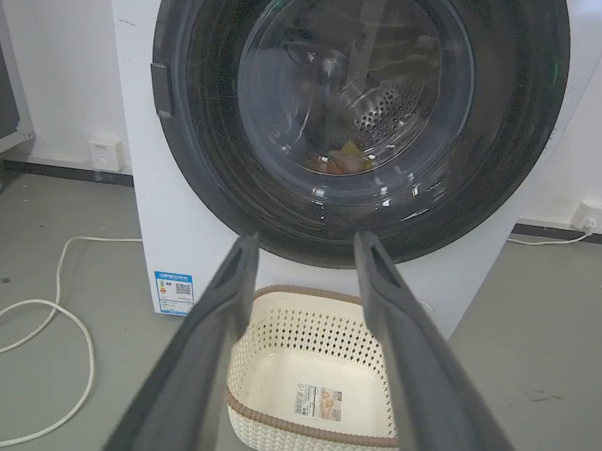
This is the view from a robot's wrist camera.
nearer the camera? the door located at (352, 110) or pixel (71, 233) It's the door located at (352, 110).
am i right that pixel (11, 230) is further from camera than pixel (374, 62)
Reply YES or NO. YES
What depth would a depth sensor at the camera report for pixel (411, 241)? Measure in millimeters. Its depth is about 483 mm.
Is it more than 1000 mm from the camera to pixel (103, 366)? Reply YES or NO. NO
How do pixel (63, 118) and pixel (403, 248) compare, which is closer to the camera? The nearer one is pixel (403, 248).
